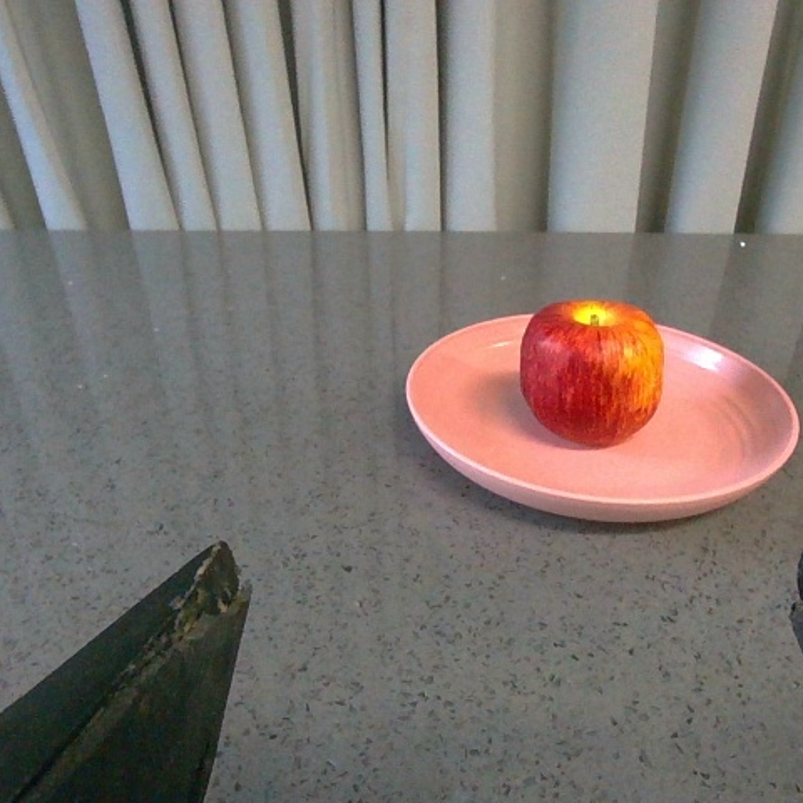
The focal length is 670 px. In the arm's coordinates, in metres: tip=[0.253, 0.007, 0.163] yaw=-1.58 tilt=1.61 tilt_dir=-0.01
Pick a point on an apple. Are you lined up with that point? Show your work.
Apple: at (593, 358)
Where the gripper would land, going straight down: below the picture
Gap right in the picture ≈ 0.057 m
Gap up in the picture ≈ 0.193 m
Picture right, in the arm's axes = (cos(yaw), sin(yaw)) = (cos(-1.58), sin(-1.58)) = (-0.009, -1.000)
Picture up, in the arm's axes = (-sin(yaw), cos(yaw)) = (1.000, -0.009)
Move = gap right × picture right + gap up × picture up = 0.057 × (-0.009, -1.000) + 0.193 × (1.000, -0.009) = (0.192, -0.059) m
New position = tip + move = (0.253, 0.007) + (0.192, -0.059) = (0.445, -0.052) m
Distance to move = √(0.192² + (-0.059)²) = 0.201 m
Lined up (within 0.02 m)? 0.201 ≥ 0.02, so no
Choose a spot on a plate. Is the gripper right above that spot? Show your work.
Plate: at (723, 430)
Where the gripper would land, going straight down: below the picture
Gap right in the picture ≈ 0.134 m
Gap up in the picture ≈ 0.216 m
Picture right, in the arm's axes = (cos(yaw), sin(yaw)) = (cos(-1.58), sin(-1.58)) = (-0.009, -1.000)
Picture up, in the arm's axes = (-sin(yaw), cos(yaw)) = (1.000, -0.009)
Move = gap right × picture right + gap up × picture up = 0.134 × (-0.009, -1.000) + 0.216 × (1.000, -0.009) = (0.215, -0.136) m
New position = tip + move = (0.253, 0.007) + (0.215, -0.136) = (0.468, -0.129) m
Distance to move = √(0.215² + (-0.136)²) = 0.254 m
Lined up (within 0.02 m)? 0.254 ≥ 0.02, so no
